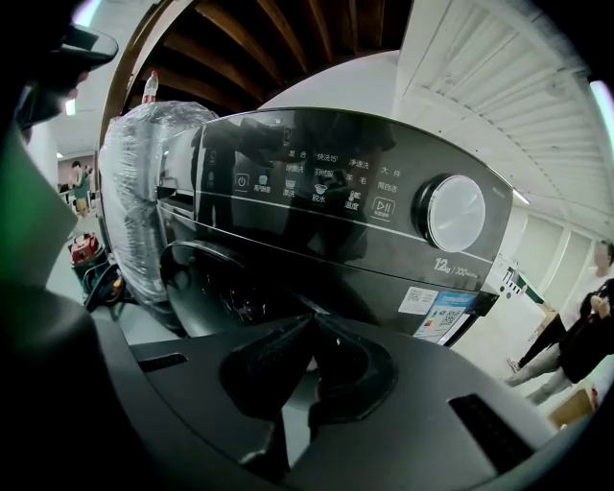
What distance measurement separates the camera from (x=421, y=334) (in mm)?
134

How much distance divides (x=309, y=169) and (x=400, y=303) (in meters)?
0.148

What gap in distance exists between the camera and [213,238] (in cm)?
15.8

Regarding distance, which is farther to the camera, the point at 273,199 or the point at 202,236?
the point at 202,236

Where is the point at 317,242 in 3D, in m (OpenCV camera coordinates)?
(0.003, -0.002, 0.125)

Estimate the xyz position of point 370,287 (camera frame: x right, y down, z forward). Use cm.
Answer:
(5.3, 4.0, 12.6)

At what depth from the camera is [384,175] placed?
0.095m

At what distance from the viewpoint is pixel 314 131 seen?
96 mm

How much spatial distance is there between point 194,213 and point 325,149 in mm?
185

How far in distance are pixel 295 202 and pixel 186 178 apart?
17.2cm

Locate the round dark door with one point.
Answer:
(207, 283)

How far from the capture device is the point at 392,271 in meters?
0.117

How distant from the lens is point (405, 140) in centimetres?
8.3

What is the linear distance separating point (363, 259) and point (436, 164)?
9.7 cm

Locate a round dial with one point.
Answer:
(455, 213)

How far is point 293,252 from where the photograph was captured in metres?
0.134

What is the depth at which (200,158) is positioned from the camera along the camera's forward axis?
133mm
